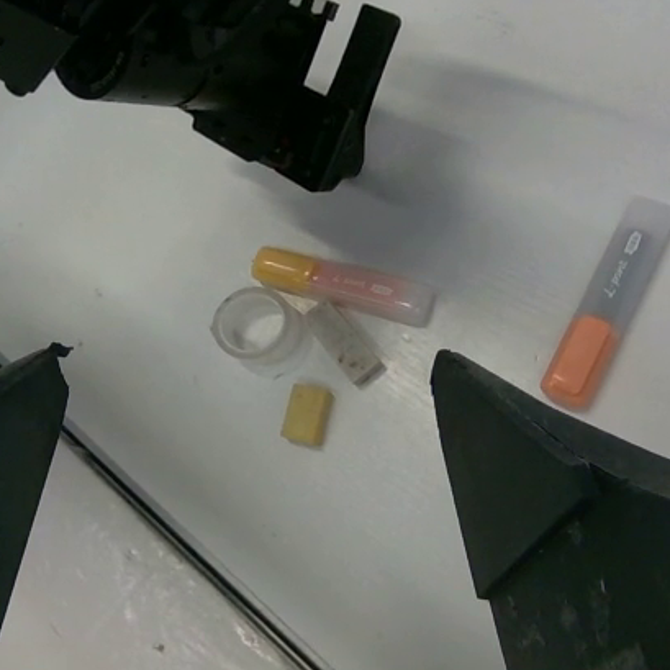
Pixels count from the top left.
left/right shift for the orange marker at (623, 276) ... Right by 184 millimetres
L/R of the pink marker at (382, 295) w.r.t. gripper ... Right
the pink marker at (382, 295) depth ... 378 millimetres
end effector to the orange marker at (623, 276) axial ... 133 millimetres
